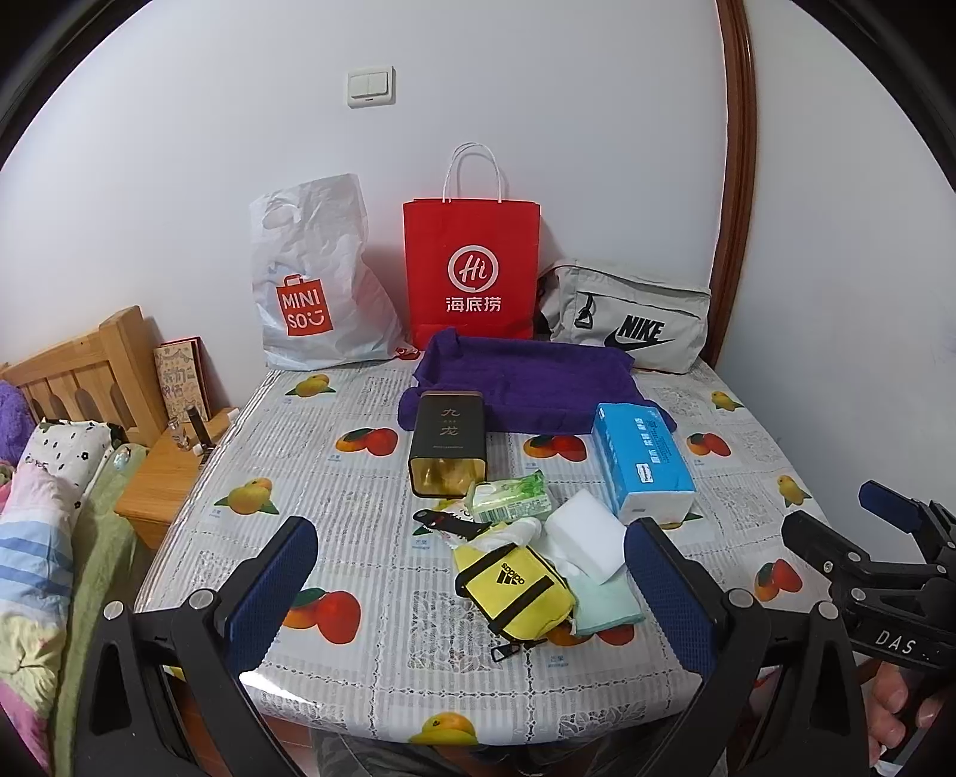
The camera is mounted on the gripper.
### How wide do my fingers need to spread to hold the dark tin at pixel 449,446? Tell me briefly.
Maybe 7.8 cm.

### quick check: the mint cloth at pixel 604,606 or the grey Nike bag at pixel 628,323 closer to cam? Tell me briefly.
The mint cloth, it seems.

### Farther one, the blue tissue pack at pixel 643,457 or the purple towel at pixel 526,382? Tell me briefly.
It would be the purple towel.

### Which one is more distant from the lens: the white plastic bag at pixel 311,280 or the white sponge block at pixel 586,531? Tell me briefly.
The white plastic bag is further away.

